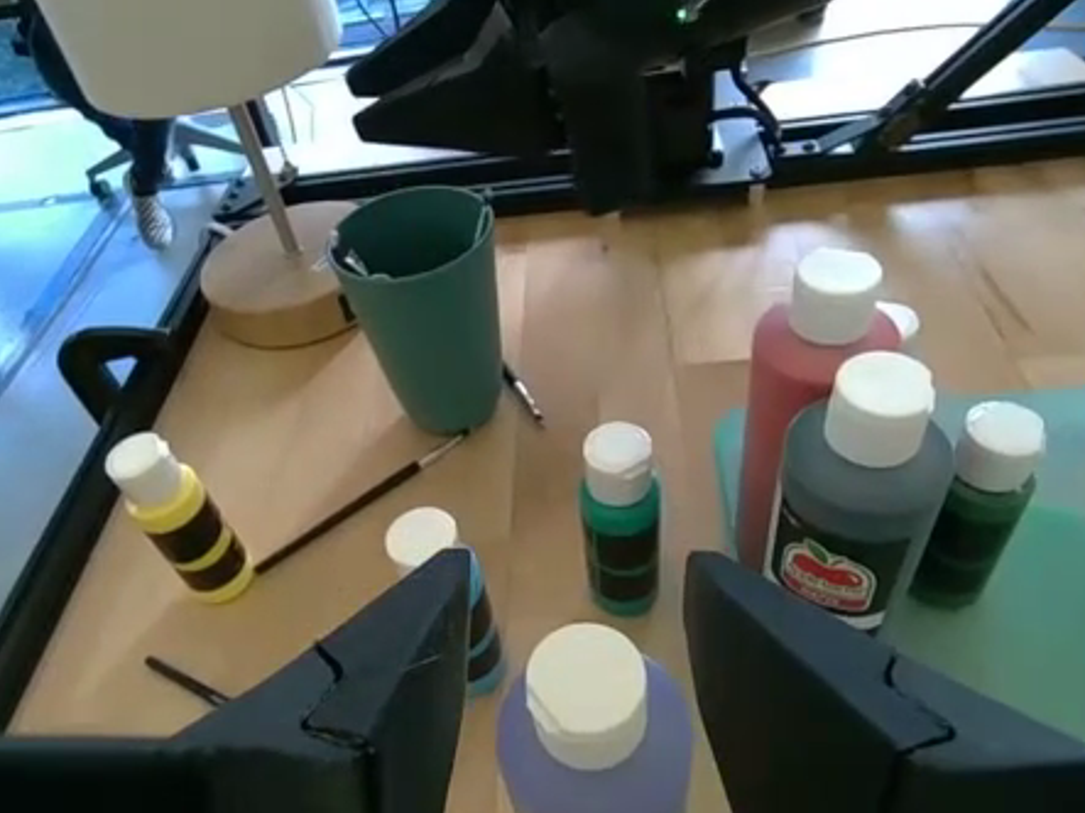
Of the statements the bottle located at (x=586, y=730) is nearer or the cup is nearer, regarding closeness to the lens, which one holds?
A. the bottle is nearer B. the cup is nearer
A
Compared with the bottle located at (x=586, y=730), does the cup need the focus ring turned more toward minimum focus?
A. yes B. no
B
